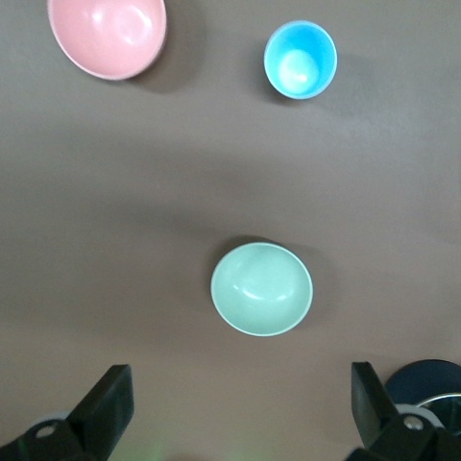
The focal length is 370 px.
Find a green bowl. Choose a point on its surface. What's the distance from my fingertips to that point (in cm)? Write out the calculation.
Where the fingertips would meet: pixel (242, 367), depth ≈ 16.4 cm
Green bowl: pixel (261, 283), depth ≈ 54.2 cm
Ahead = object depth − fingertip depth = 54.2 − 16.4 = 37.8 cm
Right of the fingertips ≈ 0.3 cm
Down from the fingertips ≈ 1.6 cm
Total distance = √(ahead² + right² + down²) = √(37.8² + 0.3² + 1.6²) = 37.8 cm
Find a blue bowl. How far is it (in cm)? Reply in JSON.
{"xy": [300, 60], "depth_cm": 46.4}
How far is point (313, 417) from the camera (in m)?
0.606
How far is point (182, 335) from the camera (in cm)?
58.1
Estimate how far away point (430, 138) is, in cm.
48.3
